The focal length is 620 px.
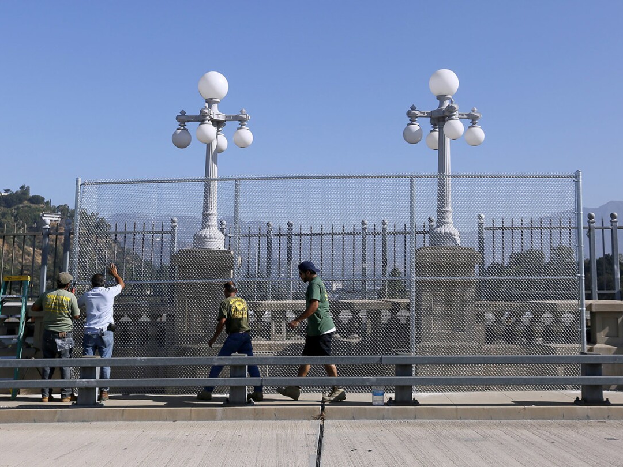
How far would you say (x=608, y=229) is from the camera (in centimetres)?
1036

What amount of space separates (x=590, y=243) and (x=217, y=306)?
6131mm

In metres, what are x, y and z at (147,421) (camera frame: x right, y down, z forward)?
(-1.97, 2.26, 7.44)

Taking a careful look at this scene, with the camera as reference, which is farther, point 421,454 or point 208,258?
point 208,258

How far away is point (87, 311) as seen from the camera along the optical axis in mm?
8344

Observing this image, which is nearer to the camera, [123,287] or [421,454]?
[421,454]

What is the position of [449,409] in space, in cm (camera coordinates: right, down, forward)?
(166, 212, 753)

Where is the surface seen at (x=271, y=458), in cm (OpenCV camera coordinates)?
(-37, 207, 573)

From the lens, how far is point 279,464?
5.50m

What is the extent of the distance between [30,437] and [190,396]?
94.7 inches

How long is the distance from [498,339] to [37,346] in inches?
269

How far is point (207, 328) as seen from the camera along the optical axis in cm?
889

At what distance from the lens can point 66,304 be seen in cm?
839

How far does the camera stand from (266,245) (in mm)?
8891

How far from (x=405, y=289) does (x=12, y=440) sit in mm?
5130

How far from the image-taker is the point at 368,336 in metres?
8.75

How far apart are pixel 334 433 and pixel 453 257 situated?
335cm

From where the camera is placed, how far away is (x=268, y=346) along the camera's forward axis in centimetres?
920

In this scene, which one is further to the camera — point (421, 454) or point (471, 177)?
point (471, 177)

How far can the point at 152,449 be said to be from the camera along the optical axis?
19.9 feet

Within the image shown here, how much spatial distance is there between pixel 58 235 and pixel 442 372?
247 inches
